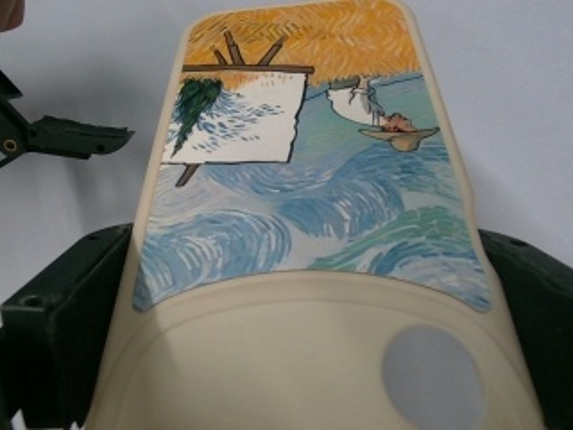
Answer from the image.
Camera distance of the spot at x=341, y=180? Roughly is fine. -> The camera is separated from the spot at x=341, y=180 by 8 cm.
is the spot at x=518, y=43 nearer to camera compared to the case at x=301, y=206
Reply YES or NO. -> NO
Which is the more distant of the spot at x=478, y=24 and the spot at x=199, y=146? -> Comparing how far the spot at x=478, y=24 and the spot at x=199, y=146 are from the camera, the farther is the spot at x=478, y=24.
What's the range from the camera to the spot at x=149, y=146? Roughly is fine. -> Seen from the camera, the spot at x=149, y=146 lies at a depth of 24 cm.
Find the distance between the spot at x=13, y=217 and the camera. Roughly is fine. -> The distance from the camera to the spot at x=13, y=217 comes out to 22 cm.
